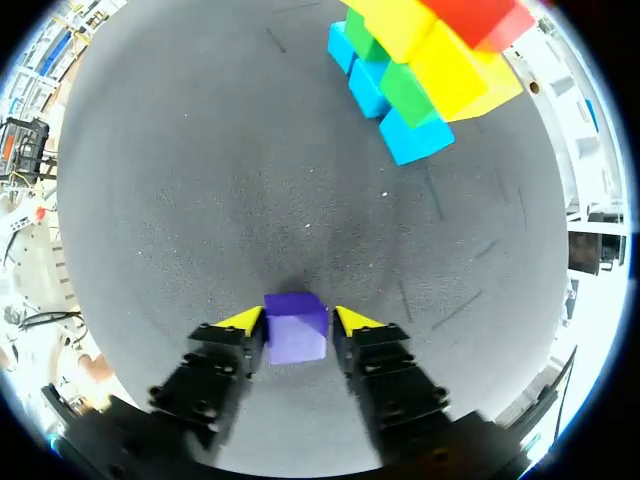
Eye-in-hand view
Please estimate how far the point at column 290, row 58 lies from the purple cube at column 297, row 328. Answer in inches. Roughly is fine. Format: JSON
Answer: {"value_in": 7}
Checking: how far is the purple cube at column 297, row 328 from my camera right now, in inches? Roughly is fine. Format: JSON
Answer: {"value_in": 4}
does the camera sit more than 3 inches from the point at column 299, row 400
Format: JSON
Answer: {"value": true}
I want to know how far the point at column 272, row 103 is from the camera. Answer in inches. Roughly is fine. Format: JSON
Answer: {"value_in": 5}
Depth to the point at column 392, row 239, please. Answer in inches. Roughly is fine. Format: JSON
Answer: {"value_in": 5}
